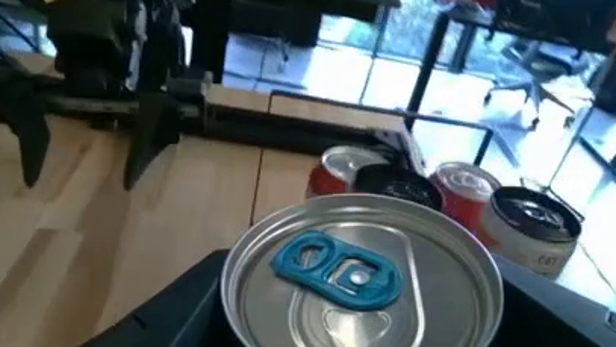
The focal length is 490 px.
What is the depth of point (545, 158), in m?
3.051
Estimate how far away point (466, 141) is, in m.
3.041
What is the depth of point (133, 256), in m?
0.474
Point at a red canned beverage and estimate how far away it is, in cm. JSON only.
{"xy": [344, 158], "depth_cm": 37.0}
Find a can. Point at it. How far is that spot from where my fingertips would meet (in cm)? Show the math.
Where the fingertips would meet: at (364, 271), depth ~ 10.9 cm
Can: at (528, 231), depth ~ 28.1 cm
Forward = object depth - fingertip depth = 28.1 - 10.9 = 17.2 cm
Right of the fingertips ~ 11.1 cm
Down from the fingertips ~ 0.6 cm
Straight-line distance = sqrt(forward**2 + right**2 + down**2) = sqrt(17.2**2 + 11.1**2 + 0.6**2) = 20.5 cm
